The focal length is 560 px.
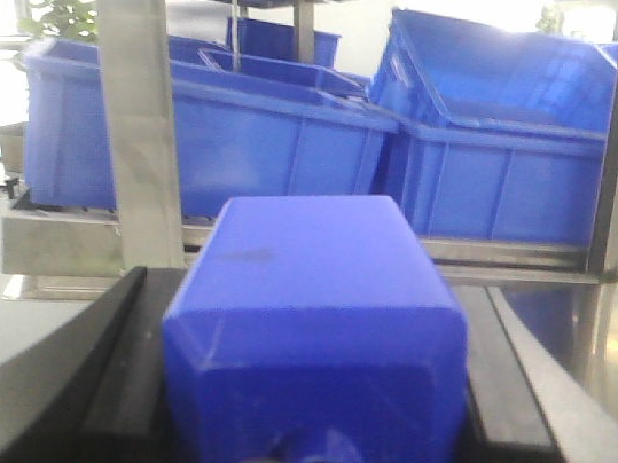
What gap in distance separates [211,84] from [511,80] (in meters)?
0.576

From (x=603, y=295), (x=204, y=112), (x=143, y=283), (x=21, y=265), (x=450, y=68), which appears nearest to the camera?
(x=143, y=283)

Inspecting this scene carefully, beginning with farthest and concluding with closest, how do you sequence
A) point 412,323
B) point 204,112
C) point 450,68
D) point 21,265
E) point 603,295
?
point 450,68 > point 603,295 > point 204,112 > point 21,265 > point 412,323

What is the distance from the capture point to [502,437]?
0.075 metres

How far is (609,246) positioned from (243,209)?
785mm

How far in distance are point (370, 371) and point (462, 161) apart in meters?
0.727

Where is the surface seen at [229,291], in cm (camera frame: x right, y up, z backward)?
(-1.1, -0.9, -8.2)

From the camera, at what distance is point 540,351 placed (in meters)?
0.093

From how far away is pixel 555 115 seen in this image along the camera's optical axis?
1.130m

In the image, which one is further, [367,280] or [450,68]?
[450,68]

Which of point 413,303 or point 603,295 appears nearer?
point 413,303

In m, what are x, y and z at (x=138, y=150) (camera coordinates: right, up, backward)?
(-0.173, 0.082, -0.569)

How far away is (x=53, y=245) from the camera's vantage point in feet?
2.056

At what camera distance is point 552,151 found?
0.783m

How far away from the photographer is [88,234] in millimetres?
632

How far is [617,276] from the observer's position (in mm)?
800

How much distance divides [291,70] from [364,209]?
126.2cm

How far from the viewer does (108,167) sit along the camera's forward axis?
0.655m

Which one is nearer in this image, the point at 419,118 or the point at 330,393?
the point at 330,393

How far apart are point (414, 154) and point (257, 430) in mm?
713

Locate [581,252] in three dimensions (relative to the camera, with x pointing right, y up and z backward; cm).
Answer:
(39.1, -3.0, -82.5)

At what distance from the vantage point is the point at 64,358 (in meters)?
0.081
